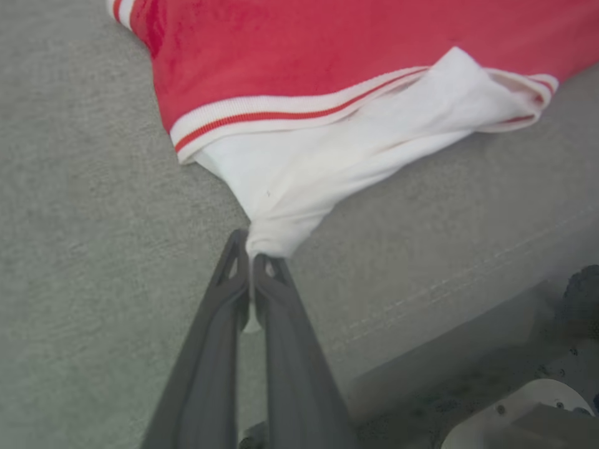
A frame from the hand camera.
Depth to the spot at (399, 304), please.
13.9 centimetres
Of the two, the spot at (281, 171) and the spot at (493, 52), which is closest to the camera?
the spot at (281, 171)
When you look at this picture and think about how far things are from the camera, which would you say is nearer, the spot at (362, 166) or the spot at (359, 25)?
the spot at (362, 166)
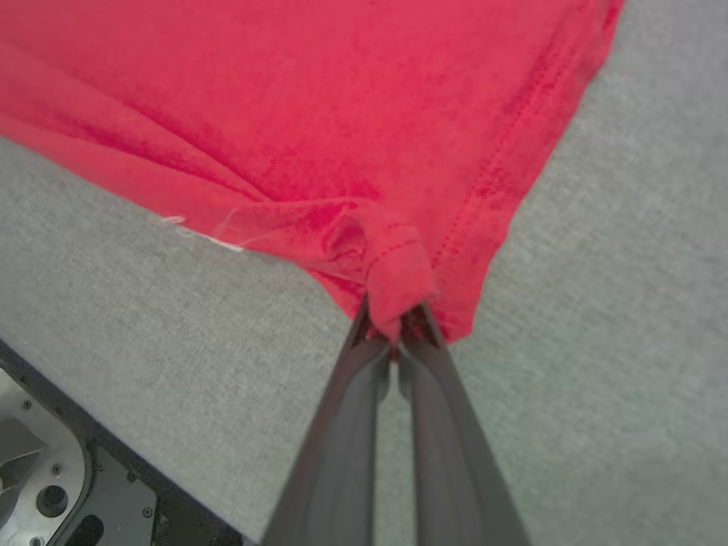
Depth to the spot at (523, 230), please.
12.2 centimetres
